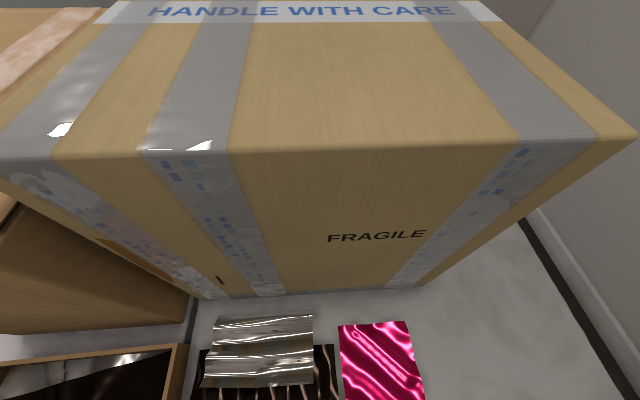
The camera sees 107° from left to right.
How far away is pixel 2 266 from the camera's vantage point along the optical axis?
0.17 metres

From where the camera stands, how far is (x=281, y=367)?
0.36 m

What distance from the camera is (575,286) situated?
3.843ft

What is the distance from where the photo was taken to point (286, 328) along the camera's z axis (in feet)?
1.29

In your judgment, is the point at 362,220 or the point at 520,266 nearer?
the point at 362,220

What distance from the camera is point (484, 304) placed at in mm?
429

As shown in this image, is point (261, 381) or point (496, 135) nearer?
point (496, 135)

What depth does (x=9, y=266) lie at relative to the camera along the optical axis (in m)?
0.17

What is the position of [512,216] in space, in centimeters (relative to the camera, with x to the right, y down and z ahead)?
(18.1, 1.6, 22.5)

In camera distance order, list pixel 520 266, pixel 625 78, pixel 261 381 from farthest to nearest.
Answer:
pixel 625 78, pixel 520 266, pixel 261 381

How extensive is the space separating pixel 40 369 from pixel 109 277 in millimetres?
259

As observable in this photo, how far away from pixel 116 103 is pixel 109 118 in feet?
0.05

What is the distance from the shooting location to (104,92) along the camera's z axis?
159 mm

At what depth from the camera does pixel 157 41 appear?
0.660 feet

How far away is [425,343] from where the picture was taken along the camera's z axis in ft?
1.29

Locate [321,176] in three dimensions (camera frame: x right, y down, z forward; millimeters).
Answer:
(1, -15, 157)

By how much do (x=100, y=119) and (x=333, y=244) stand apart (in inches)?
8.06

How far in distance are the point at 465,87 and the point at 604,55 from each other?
151.4cm

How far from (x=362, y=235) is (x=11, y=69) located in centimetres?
44.3

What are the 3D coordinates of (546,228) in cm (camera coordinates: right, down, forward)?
(123.4, 15.5, 130.1)

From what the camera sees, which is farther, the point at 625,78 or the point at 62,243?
the point at 625,78

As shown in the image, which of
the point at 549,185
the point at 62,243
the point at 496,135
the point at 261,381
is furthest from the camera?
the point at 261,381

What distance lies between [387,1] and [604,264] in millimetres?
1522
